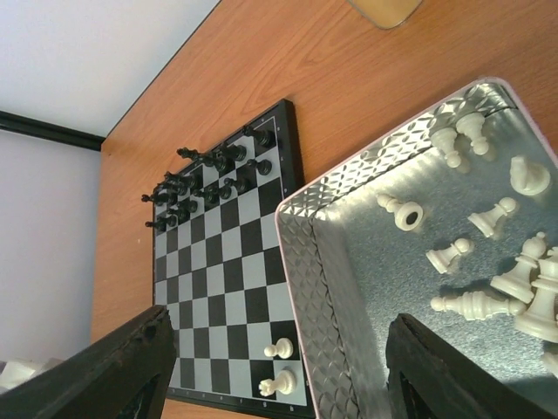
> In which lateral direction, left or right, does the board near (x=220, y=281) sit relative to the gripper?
That's left.
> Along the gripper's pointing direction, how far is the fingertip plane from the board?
Roughly 212 millimeters ahead of the tips.
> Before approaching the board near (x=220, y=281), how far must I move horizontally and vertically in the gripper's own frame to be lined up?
To line the gripper up with the board near (x=220, y=281) in its own frame, it should move 66 millimeters to the left and 163 millimeters down.
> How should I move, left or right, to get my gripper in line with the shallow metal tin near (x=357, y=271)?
The answer is right.
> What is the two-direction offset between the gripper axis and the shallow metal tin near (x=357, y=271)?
It's 57 millimeters to the right and 90 millimeters down.
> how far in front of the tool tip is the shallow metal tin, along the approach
Approx. 139 millimeters.
